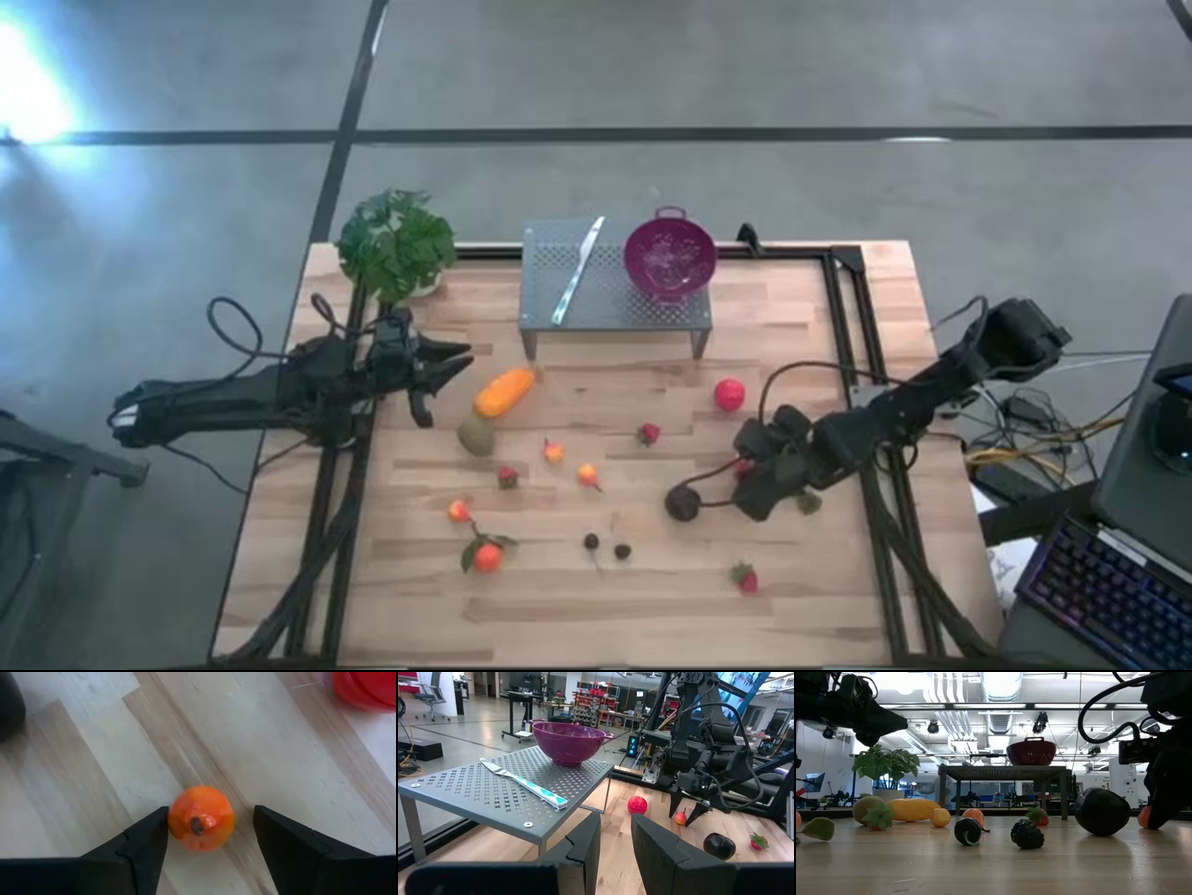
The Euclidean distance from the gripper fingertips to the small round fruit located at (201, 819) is 28 mm.
